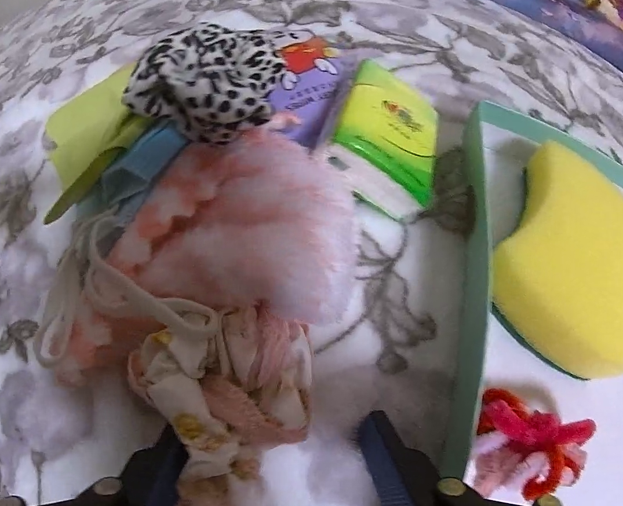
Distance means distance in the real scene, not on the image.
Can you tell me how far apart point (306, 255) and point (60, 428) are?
127mm

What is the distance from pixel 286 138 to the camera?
0.140 metres

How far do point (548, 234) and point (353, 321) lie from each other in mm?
85

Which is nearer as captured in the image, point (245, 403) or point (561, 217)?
point (245, 403)

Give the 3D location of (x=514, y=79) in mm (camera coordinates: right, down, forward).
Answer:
(154, -139, 216)

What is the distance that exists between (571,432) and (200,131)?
17.7 centimetres

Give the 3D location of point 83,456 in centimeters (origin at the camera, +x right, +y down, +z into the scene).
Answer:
(-9.3, 7.9, 10.5)

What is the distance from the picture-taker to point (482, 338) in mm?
103

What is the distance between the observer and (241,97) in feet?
0.337

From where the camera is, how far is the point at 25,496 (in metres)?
0.092

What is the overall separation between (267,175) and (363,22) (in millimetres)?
200

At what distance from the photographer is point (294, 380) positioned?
10.3cm

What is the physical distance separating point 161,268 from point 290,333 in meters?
0.045

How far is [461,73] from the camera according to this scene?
0.691 feet

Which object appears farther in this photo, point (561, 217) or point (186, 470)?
point (561, 217)

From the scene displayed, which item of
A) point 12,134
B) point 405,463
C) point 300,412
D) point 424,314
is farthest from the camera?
point 12,134

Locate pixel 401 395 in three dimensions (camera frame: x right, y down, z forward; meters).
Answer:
(0.034, 0.051, 0.121)

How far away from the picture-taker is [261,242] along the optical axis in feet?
0.317

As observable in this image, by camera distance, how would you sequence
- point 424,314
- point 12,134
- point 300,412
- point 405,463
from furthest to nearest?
point 12,134 → point 424,314 → point 300,412 → point 405,463

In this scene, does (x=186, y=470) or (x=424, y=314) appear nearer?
(x=186, y=470)

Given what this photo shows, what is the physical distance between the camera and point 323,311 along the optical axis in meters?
0.100

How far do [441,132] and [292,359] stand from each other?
0.489ft

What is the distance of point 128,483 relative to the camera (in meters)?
0.064
